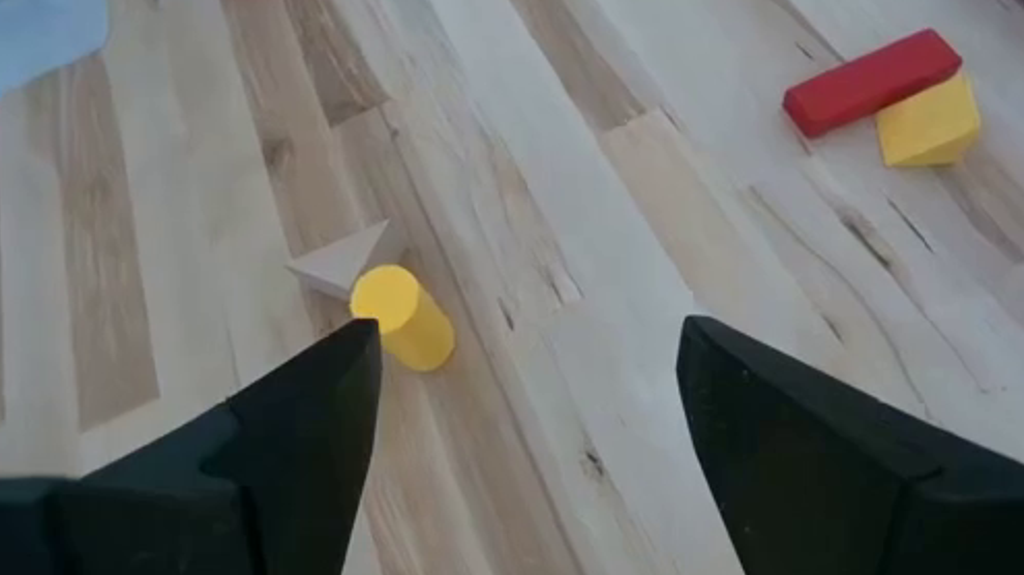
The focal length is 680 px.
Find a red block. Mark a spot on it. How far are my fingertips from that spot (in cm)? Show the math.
Where the fingertips would meet: pixel (534, 348), depth ~ 10.9 cm
Red block: pixel (878, 81), depth ~ 32.1 cm
Ahead = object depth - fingertip depth = 32.1 - 10.9 = 21.2 cm
Right of the fingertips ~ 18.6 cm
Down from the fingertips ~ -9.1 cm
Total distance = sqrt(ahead**2 + right**2 + down**2) = sqrt(21.2**2 + 18.6**2 + (-9.1)**2) = 29.6 cm
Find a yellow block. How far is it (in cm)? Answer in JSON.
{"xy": [389, 298], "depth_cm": 27.6}
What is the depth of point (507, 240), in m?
0.34
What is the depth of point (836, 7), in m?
0.36
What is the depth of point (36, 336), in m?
0.38
